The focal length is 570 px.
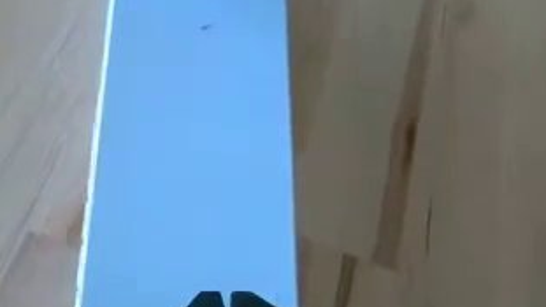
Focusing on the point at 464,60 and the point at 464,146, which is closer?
the point at 464,146

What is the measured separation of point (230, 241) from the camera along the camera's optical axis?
133 mm

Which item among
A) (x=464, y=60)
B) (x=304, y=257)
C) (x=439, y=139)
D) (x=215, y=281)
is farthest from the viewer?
(x=464, y=60)

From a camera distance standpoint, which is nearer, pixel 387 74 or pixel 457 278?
pixel 457 278

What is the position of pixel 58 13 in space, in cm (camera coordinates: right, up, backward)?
(-9.6, 6.4, -25.1)

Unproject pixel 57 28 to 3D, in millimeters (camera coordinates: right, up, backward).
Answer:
(-95, 55, -245)

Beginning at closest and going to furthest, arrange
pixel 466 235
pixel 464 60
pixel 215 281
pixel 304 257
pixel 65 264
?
pixel 215 281, pixel 65 264, pixel 304 257, pixel 466 235, pixel 464 60

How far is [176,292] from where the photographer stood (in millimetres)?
124

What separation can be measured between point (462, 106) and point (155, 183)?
183mm

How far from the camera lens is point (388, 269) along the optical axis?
0.714ft

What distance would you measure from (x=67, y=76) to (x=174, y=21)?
91 mm

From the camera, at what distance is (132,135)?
14.0cm

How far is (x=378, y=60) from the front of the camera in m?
0.283

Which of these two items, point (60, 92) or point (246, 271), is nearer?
point (246, 271)

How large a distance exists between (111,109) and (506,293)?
0.164m

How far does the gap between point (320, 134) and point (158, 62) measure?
0.108 meters

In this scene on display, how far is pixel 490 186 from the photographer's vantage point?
25.4 cm

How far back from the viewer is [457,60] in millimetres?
296

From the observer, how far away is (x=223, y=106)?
0.151 metres

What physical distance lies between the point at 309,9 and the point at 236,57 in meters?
0.142

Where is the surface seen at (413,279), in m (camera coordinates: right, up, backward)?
(0.051, -0.047, -0.218)

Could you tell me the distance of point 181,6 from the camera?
164 mm

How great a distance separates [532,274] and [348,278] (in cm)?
7.4
